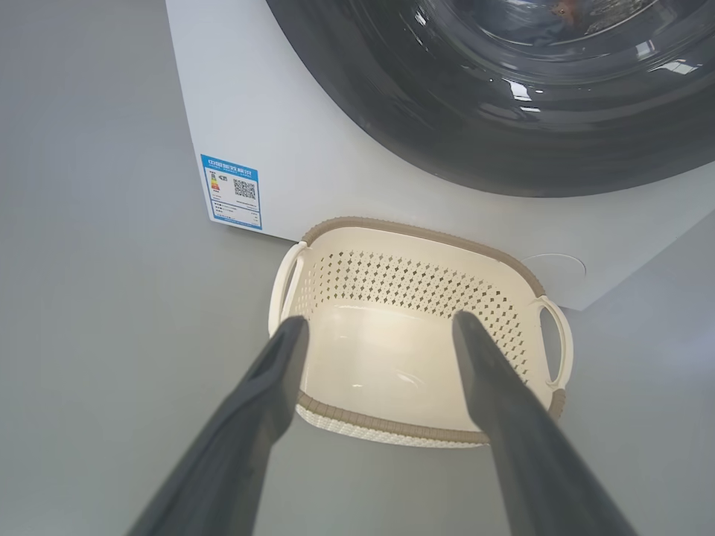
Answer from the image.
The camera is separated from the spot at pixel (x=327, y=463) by three hundred seventy-two millimetres.
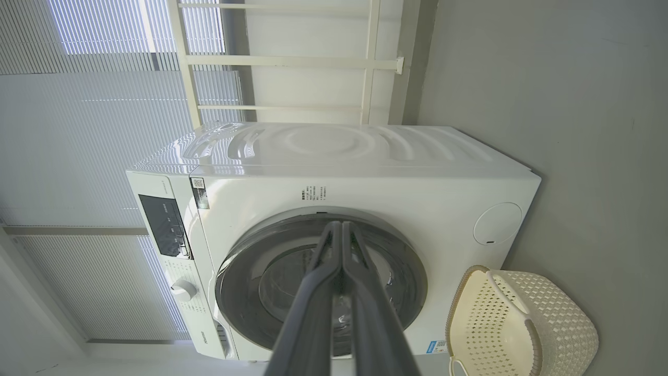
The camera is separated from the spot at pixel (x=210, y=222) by four hundred ninety-two millimetres.
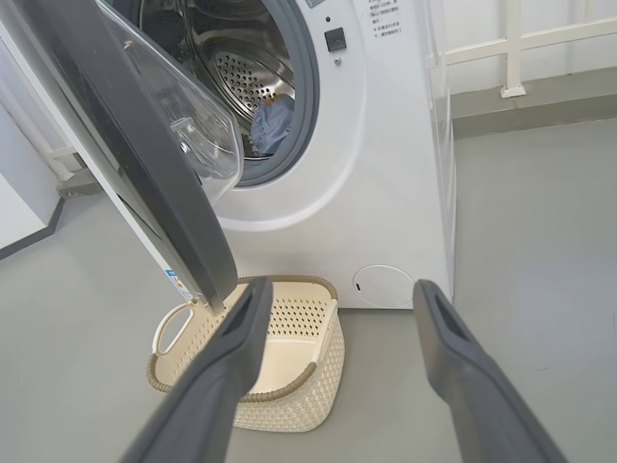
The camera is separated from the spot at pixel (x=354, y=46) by three hundred eighty-one millimetres.
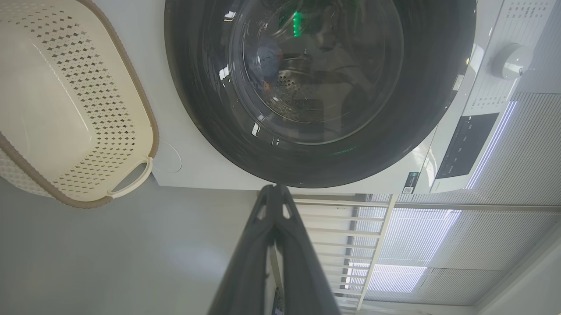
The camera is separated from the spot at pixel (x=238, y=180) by five hundred thirty-two millimetres.
